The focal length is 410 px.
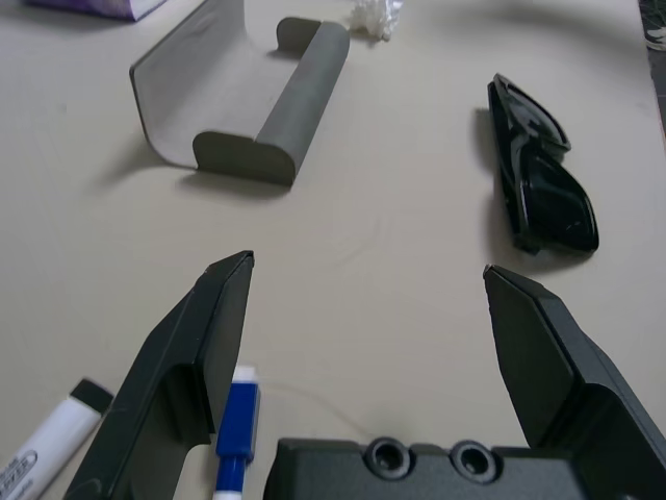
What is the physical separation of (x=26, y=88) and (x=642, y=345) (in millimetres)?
381

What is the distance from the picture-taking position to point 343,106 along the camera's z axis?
28.0cm

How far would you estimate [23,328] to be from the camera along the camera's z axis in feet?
0.538

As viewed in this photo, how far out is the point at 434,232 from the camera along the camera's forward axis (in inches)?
8.33

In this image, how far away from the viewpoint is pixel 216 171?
22.7 cm

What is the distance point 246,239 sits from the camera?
7.96 inches

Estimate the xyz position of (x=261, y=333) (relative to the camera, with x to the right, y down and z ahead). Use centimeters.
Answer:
(-2.9, 3.4, 16.9)

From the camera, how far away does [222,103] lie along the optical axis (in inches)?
10.61

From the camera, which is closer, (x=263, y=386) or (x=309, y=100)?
(x=263, y=386)

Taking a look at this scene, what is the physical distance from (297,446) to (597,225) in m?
0.224

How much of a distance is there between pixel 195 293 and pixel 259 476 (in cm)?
7.6

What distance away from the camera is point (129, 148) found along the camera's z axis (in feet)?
0.785

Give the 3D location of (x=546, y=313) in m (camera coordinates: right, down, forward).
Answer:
(0.049, 0.014, 0.094)

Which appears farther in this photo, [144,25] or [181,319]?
[144,25]

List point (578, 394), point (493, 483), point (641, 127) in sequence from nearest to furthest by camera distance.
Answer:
point (493, 483) → point (578, 394) → point (641, 127)

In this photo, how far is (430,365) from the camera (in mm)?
164

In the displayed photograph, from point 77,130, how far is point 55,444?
0.617 ft

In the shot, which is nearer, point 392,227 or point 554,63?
point 392,227

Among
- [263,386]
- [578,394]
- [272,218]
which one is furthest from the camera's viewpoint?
[272,218]

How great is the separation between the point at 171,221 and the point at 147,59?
7.8 cm

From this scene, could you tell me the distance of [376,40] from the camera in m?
0.348

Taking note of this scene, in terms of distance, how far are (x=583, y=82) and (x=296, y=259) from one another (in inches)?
11.12

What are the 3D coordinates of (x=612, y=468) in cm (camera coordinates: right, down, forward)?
(5.1, 4.0, 7.5)
